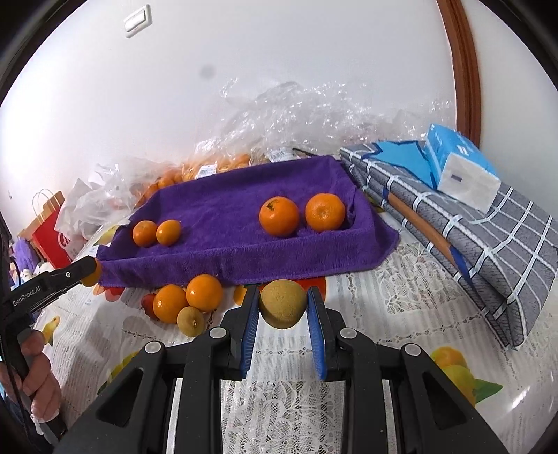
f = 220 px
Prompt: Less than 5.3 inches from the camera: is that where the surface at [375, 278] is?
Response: no

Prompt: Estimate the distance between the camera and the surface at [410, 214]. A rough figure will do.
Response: 8 inches

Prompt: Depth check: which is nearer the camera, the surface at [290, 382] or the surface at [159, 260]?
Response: the surface at [290, 382]

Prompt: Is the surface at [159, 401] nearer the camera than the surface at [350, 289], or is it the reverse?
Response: the surface at [159, 401]

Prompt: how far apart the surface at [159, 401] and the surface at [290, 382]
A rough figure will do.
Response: 4 inches

